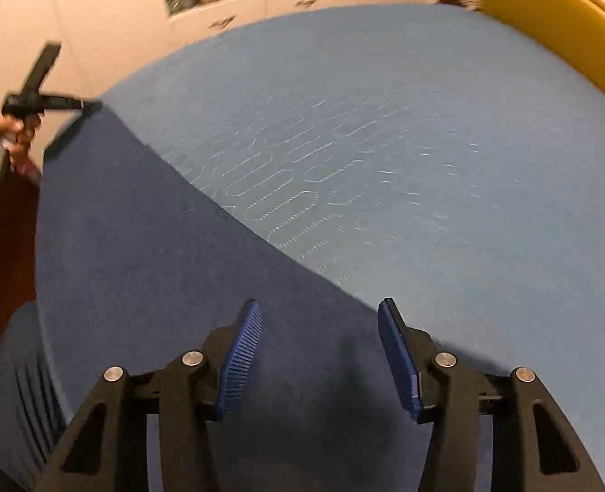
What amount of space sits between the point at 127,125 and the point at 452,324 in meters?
0.475

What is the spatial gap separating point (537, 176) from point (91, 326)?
1.738 feet

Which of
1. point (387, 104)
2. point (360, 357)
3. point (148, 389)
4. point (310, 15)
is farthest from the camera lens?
point (310, 15)

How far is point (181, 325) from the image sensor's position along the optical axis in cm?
19.6

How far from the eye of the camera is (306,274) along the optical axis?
0.212 m

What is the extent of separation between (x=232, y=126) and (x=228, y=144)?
34 mm

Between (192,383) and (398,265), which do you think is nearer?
(192,383)

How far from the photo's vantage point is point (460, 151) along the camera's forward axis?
0.909 ft

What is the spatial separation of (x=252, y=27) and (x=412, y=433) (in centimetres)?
76.6

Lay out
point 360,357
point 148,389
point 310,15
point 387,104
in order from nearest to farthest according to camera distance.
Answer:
point 148,389 < point 360,357 < point 387,104 < point 310,15

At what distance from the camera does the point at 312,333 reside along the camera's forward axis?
190 millimetres

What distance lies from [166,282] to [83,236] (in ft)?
0.450

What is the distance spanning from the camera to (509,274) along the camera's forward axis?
0.202 meters

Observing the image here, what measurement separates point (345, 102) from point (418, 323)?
0.918 feet

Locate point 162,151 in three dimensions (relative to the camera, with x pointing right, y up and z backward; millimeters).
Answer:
(-173, 113, -295)

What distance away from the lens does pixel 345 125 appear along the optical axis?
0.299m

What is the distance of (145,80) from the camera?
1.346 feet

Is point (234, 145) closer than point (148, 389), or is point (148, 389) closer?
point (148, 389)

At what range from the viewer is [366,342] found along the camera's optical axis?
0.604 ft

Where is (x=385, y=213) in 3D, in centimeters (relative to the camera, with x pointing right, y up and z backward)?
(7.4, 2.8, -23.8)

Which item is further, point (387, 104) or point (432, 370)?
point (387, 104)

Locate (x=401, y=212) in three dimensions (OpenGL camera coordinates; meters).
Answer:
(0.088, 0.030, -0.238)

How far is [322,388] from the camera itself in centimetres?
17.2
